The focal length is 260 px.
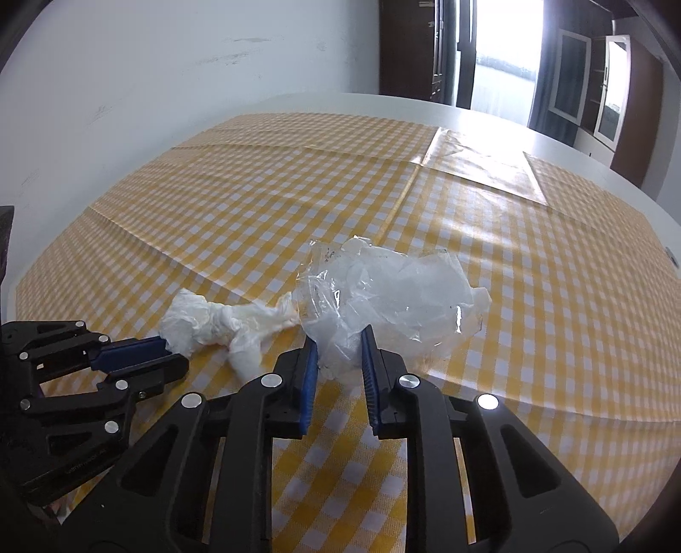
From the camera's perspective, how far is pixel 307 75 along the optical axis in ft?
3.39

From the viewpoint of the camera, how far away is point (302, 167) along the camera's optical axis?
34.2cm

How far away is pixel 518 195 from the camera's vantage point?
0.953 feet

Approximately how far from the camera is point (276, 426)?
2.64 inches

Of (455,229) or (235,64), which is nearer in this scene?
(455,229)

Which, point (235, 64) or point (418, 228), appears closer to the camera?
point (418, 228)

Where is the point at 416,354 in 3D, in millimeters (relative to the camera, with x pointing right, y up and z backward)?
(39, -43, -123)

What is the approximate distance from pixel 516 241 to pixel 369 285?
0.644 feet

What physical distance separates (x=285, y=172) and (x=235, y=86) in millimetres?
717

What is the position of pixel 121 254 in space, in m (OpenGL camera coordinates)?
(-0.269, 0.019, -0.241)

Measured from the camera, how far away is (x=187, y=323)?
0.469 ft

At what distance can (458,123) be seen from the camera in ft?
1.74

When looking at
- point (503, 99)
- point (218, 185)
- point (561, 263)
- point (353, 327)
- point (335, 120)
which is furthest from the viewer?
point (503, 99)

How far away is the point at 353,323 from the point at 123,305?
225mm

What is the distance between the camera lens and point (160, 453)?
0.05 m

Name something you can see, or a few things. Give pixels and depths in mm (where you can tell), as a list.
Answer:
- tissue (217, 323): 147 mm
- crumpled clear plastic wrapper (383, 292)
- white table (424, 106): 653 mm
- white wall (169, 72)

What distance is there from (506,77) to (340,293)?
3484 millimetres

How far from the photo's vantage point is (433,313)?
125mm
